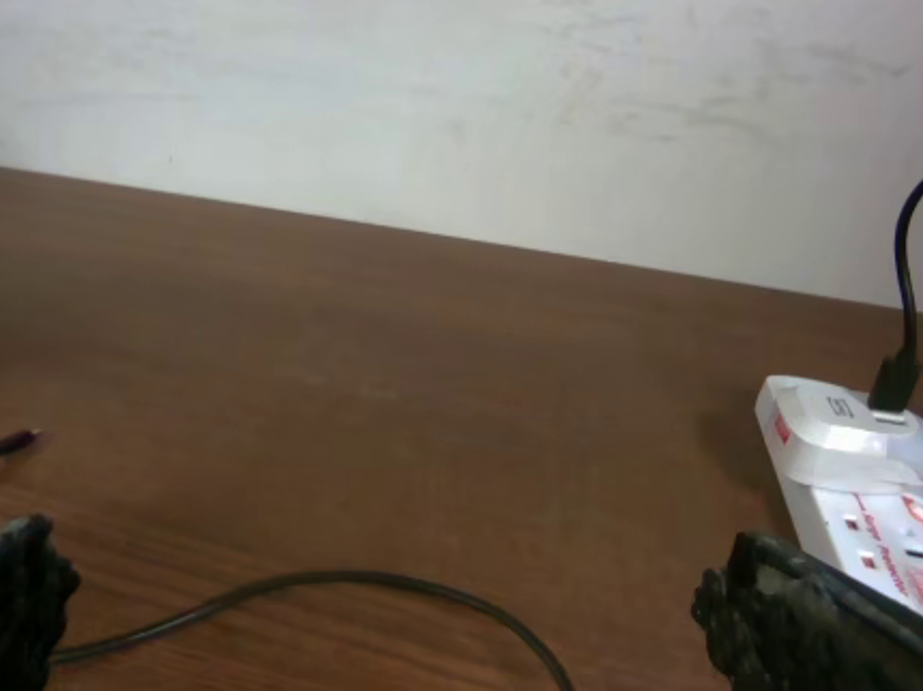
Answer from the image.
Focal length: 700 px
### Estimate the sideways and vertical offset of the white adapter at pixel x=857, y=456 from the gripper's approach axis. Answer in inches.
8.6 inches right, then 5.2 inches down

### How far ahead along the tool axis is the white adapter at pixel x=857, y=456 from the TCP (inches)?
7.8 inches

